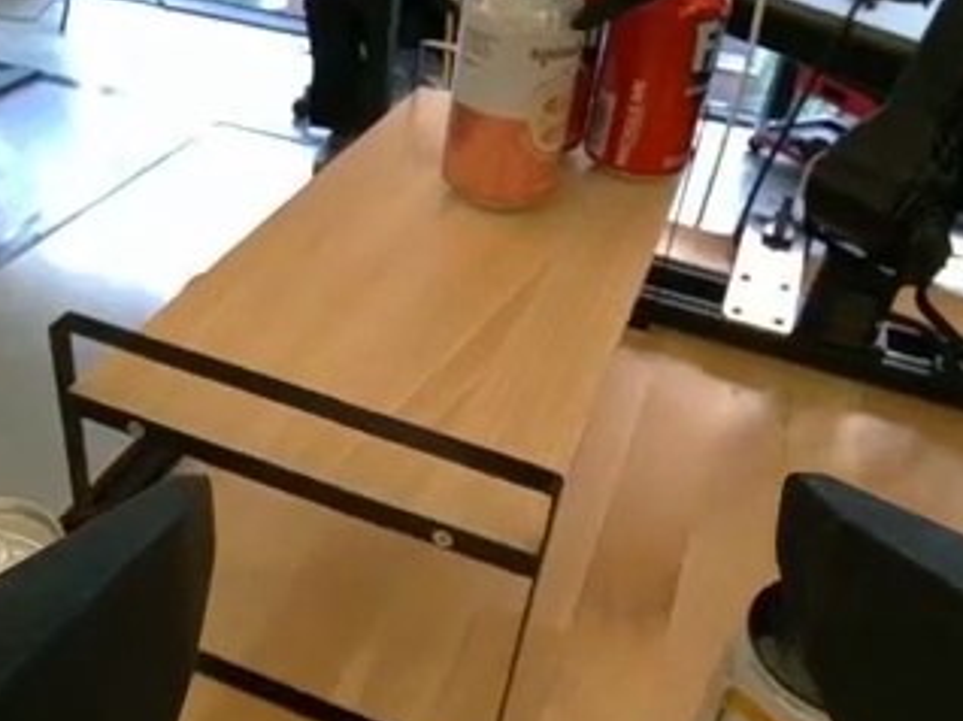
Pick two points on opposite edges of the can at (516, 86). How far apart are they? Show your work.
Real size ≈ 6.2 cm
Opposite edges: (456, 77), (570, 94)
Size in the image = √((570 − 456)² + (94 − 77)²) = 115 px
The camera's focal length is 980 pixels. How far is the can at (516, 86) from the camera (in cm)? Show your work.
Distance from the camera = focal length × real size ÷ size in the image = 980 × 6.2 ÷ 115 = 52.8 cm
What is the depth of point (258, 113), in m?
3.12
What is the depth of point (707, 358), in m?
0.71
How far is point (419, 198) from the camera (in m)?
0.56
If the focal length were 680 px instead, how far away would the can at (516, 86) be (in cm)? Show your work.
Distance from the camera = focal length × real size ÷ size in the image = 680 × 6.2 ÷ 115 = 36.7 cm
